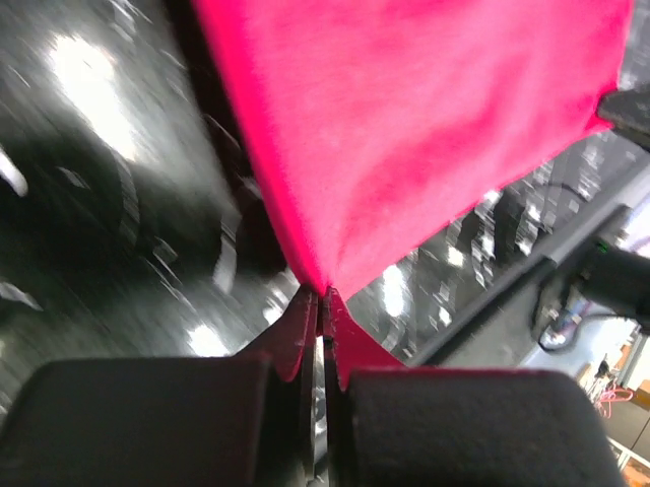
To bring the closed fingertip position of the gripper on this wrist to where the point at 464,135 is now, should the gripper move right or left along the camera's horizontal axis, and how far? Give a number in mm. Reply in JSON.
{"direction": "right", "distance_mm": 65}

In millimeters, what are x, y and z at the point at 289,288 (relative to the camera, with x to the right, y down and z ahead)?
(-15, 17, 163)

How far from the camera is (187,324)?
13.7cm

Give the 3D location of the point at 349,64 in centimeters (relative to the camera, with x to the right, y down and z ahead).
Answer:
(0.8, -6.2, 13.4)

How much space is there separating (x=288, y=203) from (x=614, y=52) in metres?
0.23

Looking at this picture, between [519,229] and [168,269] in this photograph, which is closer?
[168,269]

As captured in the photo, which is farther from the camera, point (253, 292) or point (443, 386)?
point (253, 292)

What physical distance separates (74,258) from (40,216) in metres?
0.01

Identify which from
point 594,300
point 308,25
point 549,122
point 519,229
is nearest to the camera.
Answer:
point 308,25

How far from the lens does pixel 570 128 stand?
23.4 centimetres

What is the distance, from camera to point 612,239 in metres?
0.45

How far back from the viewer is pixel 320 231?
14.3 centimetres

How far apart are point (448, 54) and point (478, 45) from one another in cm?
2.0

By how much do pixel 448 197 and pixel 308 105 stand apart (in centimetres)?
9.0

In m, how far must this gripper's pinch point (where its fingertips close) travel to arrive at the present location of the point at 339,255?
0.02

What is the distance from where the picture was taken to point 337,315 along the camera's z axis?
0.11 metres

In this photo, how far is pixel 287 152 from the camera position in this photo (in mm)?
129

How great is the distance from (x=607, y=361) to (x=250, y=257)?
984mm

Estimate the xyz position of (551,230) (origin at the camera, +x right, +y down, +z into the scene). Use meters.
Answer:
(0.194, -0.014, 0.339)

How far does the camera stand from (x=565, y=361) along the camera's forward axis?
1.920ft

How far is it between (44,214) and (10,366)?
4.4cm

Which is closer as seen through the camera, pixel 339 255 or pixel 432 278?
pixel 339 255

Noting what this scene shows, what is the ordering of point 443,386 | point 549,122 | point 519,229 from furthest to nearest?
point 519,229 > point 549,122 > point 443,386

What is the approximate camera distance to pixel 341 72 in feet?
0.44

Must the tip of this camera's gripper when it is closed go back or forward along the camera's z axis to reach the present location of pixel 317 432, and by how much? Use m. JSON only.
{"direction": "back", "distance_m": 0.042}

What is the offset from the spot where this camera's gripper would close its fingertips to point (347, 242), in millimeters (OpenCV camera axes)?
(10, -21, 6)

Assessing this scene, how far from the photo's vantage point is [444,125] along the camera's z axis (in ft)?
0.57
